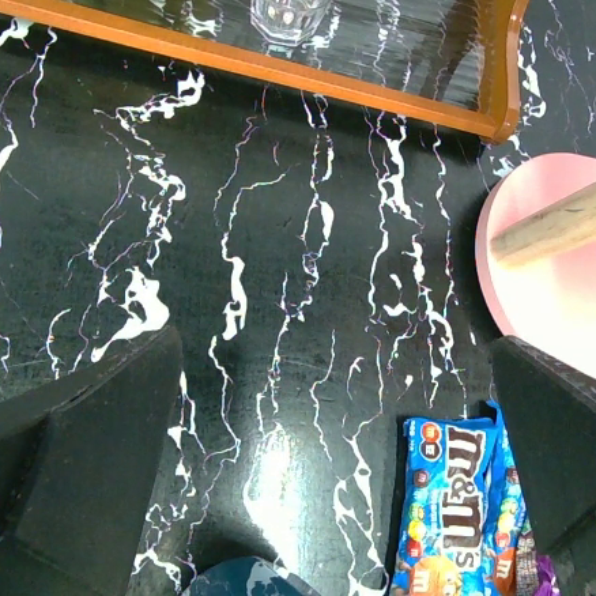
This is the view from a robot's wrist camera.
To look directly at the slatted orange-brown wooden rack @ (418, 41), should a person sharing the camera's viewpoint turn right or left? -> Right.
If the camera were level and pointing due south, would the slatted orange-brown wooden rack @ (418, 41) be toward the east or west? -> West.
